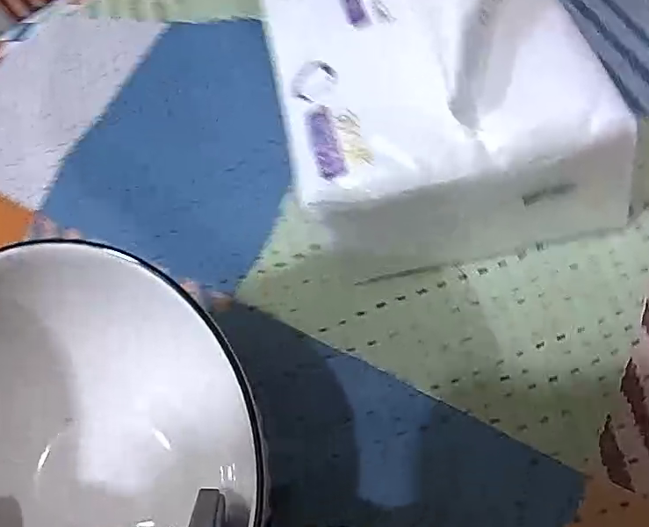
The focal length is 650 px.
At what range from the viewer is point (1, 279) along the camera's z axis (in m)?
0.147

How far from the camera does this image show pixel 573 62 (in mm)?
164

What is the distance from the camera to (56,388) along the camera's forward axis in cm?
15.8

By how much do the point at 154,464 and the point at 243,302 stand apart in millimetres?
76

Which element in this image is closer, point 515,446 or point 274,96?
point 515,446

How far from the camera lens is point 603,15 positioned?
23.8 cm

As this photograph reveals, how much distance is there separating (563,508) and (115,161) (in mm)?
224

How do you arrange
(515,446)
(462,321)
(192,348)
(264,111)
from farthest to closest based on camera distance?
1. (264,111)
2. (462,321)
3. (515,446)
4. (192,348)

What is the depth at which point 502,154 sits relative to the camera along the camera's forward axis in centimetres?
16.4

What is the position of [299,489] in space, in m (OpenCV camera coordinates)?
(-0.007, 0.065, 0.181)

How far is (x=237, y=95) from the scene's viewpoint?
271mm

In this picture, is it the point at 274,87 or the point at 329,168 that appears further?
the point at 274,87

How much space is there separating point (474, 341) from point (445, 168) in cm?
5.3

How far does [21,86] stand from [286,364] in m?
0.249

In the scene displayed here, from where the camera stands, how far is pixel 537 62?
6.51 inches

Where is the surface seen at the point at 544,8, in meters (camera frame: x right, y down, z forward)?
(0.065, -0.075, 0.173)

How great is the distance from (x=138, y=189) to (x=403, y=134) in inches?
5.31

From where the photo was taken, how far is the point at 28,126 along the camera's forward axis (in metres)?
0.315

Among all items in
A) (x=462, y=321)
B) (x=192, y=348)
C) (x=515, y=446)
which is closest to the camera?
(x=192, y=348)

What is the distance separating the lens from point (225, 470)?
145 mm

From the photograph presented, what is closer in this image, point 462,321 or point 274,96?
point 462,321

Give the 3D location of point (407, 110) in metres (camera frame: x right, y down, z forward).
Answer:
(0.022, -0.041, 0.170)

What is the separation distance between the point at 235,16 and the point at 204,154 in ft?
0.278
